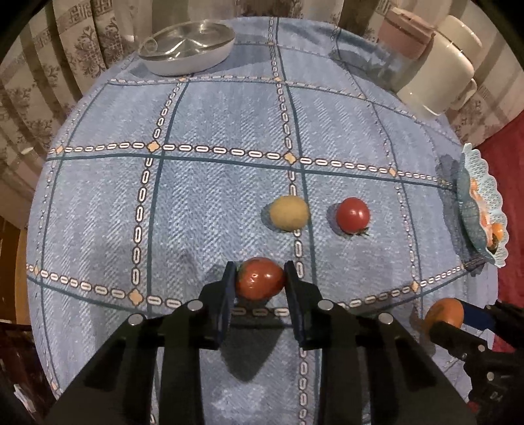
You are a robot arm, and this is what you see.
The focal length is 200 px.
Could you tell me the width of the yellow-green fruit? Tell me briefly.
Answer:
2.8 centimetres or so.
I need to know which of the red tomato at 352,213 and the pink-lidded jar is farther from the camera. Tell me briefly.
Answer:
The farther one is the pink-lidded jar.
